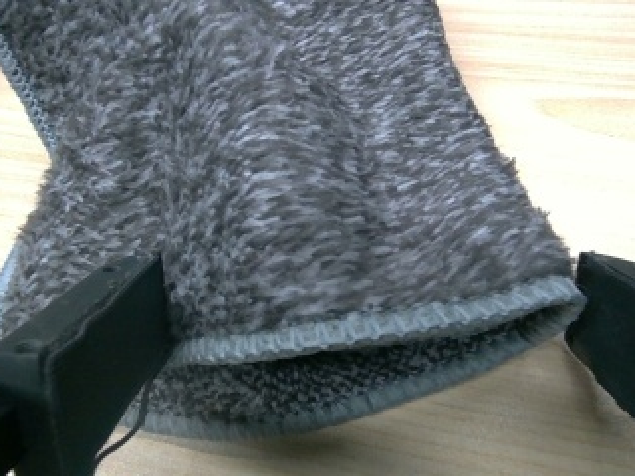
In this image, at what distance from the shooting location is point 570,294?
0.240 feet

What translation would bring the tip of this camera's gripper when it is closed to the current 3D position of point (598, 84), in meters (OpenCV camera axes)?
(0.081, -0.057, 0.027)

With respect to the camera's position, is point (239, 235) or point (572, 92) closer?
point (239, 235)

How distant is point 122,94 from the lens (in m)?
0.089

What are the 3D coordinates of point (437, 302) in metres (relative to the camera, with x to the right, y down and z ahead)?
(0.020, 0.010, 0.070)

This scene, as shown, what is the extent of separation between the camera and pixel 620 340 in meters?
0.072

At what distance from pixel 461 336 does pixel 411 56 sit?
75mm

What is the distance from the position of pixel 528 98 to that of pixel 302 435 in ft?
0.404

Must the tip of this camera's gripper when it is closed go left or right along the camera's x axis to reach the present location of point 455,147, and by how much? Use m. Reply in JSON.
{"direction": "right", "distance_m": 0.022}

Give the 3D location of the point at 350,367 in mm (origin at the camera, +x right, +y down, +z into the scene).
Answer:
(7, 28, 93)

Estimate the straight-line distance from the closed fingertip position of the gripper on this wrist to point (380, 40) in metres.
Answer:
0.061

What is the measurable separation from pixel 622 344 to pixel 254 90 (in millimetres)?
79

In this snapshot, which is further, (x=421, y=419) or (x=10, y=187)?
(x=10, y=187)

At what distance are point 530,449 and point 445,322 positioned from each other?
0.149 ft

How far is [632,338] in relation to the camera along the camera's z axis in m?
0.069

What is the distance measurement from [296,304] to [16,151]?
135mm

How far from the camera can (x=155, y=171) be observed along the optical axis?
0.089m

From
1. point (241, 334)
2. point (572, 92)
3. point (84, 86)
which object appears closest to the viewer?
point (241, 334)

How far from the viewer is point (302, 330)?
64 mm

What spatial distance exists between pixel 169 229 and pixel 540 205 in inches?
3.85

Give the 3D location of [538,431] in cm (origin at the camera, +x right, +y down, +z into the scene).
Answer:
(4.7, 4.1, 9.0)

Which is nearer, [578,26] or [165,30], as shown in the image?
[165,30]

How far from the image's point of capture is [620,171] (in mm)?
122

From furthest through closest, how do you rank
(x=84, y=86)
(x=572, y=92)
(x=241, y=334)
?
(x=572, y=92) > (x=84, y=86) > (x=241, y=334)

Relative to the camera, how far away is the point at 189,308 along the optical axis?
0.233 feet

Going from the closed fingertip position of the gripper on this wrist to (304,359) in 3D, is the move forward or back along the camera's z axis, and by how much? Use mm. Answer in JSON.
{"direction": "back", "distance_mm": 26}

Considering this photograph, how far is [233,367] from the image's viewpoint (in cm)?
8.0
